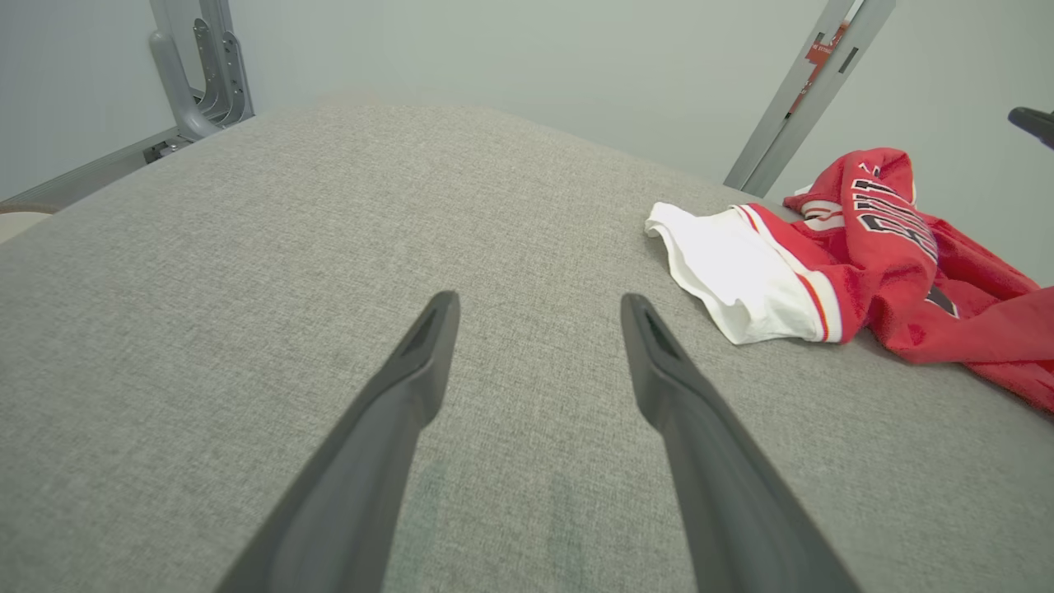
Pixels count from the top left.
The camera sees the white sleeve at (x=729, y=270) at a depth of 24 centimetres.
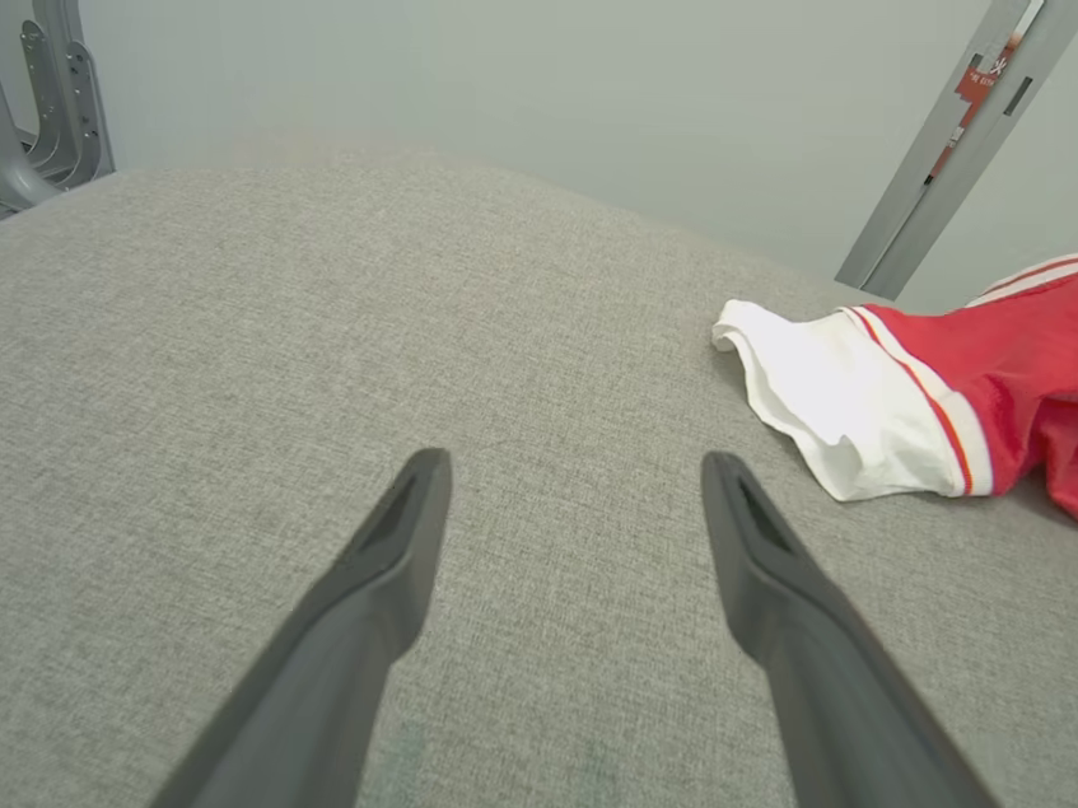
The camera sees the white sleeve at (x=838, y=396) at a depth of 25 centimetres.
